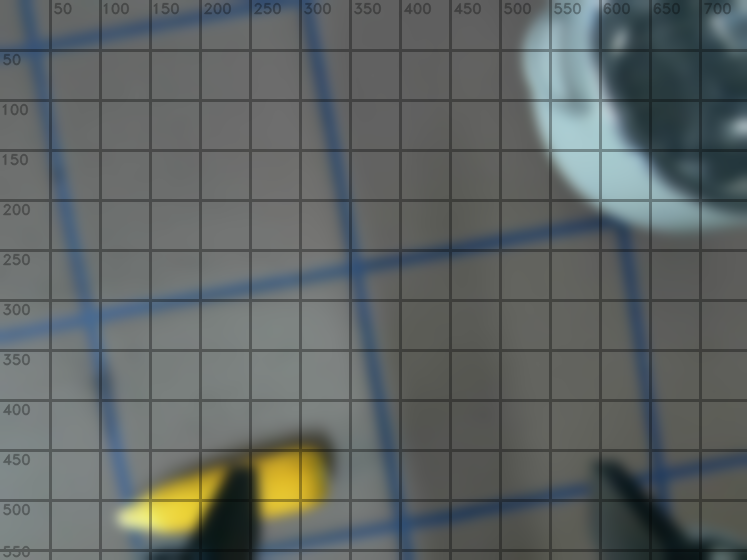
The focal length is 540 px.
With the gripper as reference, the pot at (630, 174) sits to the right.
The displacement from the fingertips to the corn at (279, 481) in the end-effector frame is 0.092 m left, 0.135 m down and 0.269 m forward.
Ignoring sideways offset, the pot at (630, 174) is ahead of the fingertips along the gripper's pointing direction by 0.213 m.
